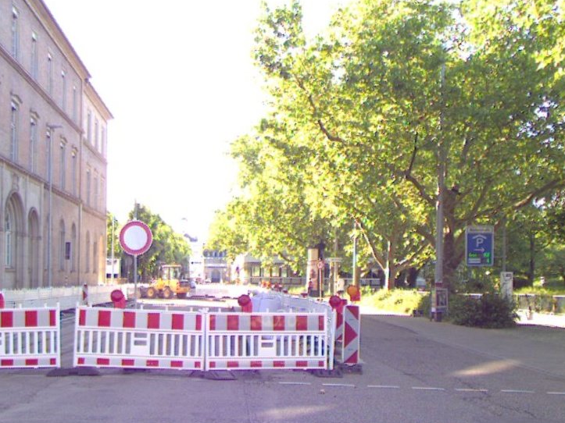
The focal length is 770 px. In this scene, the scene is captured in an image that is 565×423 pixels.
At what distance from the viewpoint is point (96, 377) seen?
35.9ft

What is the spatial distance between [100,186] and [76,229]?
1236 centimetres

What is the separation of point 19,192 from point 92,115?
22431 millimetres

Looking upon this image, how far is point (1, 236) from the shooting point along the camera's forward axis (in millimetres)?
32031

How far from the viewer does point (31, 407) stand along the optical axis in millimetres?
8239

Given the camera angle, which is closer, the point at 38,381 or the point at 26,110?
the point at 38,381

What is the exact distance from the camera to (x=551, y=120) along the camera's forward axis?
26.5m

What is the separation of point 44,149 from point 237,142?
38467 mm

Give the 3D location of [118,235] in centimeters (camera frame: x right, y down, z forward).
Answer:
(-292, 40, 1339)

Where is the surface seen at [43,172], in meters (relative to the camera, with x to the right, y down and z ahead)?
(-12.28, -1.96, 38.72)

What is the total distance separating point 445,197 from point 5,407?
2835 cm

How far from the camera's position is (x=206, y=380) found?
36.7ft

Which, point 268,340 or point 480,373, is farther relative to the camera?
point 268,340

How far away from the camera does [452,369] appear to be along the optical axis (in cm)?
1391

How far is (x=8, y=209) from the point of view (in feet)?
107

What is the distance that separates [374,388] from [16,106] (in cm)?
2612

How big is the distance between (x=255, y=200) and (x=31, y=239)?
96.9ft

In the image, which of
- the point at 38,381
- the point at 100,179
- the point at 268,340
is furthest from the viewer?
the point at 100,179

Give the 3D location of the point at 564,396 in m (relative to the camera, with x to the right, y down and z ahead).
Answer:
(3.95, 2.52, 11.14)

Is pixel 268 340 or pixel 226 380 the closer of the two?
pixel 226 380

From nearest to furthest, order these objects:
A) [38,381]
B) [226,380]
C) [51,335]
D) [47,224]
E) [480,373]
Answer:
[38,381]
[226,380]
[480,373]
[51,335]
[47,224]

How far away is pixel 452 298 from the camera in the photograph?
2926 centimetres

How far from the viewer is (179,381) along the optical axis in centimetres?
1069
